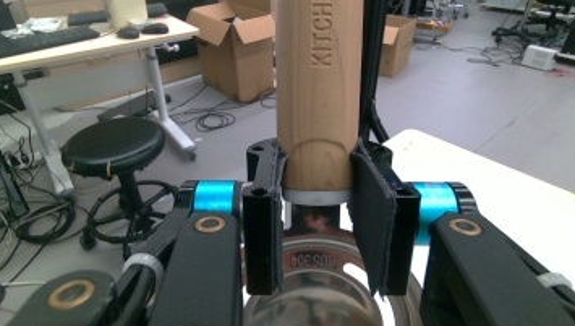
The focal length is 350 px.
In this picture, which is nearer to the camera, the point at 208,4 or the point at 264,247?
the point at 264,247

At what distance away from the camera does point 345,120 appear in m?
0.104

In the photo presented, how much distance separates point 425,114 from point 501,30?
2.118 meters

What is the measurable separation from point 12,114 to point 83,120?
47.1 centimetres

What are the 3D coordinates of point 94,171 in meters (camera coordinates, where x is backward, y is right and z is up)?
(-1.007, -0.561, -0.023)

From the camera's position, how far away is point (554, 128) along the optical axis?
82.19 inches

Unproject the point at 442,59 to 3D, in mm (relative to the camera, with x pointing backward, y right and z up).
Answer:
(-3080, 1370, 916)

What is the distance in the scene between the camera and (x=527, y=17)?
140.61 inches

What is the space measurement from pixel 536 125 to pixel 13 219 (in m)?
2.732

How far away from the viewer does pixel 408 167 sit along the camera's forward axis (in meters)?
0.656

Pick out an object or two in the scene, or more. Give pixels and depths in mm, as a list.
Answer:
- wooden-handled steel ladle [319,64]: 96 mm

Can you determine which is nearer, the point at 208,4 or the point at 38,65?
the point at 38,65

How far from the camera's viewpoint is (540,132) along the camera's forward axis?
205.3 cm

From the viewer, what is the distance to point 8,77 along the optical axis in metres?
2.077

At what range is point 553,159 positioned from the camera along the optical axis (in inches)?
71.97

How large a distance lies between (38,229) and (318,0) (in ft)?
5.400

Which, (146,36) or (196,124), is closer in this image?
(146,36)

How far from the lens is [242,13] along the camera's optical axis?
2.381m
